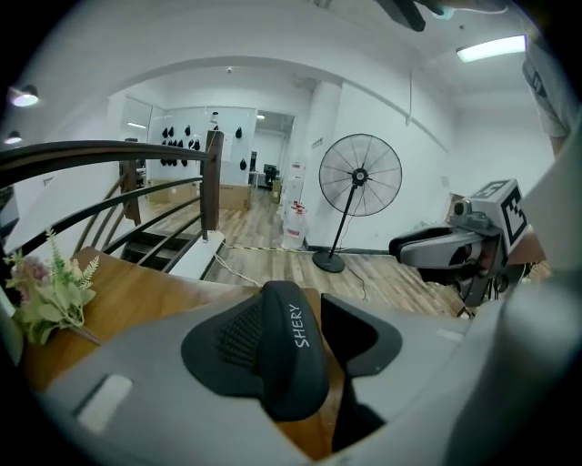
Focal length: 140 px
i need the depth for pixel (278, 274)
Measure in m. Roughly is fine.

1.3m, roughly.

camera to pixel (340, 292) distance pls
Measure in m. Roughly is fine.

Roughly 1.2m.

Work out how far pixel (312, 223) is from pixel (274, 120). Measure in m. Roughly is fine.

roughly 4.8m

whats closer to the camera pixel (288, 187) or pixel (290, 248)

It looks like pixel (290, 248) is nearer.

